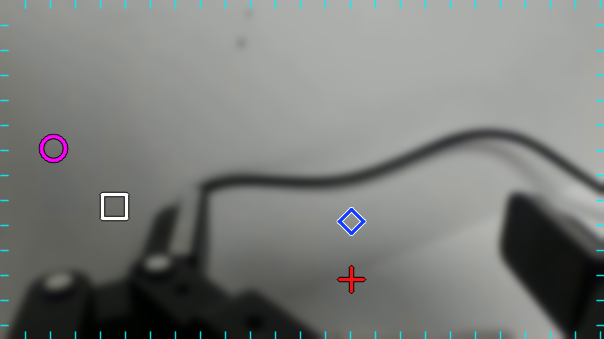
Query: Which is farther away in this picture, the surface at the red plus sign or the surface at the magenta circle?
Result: The surface at the red plus sign.
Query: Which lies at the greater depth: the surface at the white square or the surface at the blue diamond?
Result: The surface at the blue diamond.
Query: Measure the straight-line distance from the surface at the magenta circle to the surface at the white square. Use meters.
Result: About 0.062 meters.
